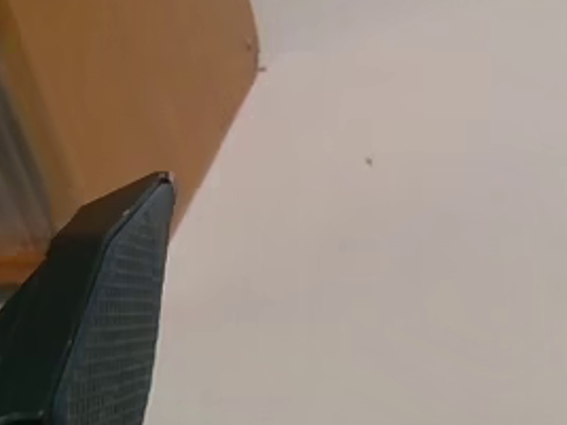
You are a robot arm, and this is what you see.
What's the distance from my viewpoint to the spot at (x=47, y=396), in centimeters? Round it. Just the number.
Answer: 7
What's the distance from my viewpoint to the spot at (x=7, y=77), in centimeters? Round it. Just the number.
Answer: 22
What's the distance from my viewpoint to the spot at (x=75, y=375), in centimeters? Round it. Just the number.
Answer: 7
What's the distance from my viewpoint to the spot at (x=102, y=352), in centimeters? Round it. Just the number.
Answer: 8
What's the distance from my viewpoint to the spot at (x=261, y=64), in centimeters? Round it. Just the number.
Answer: 38
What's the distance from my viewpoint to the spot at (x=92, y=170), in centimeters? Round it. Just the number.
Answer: 25
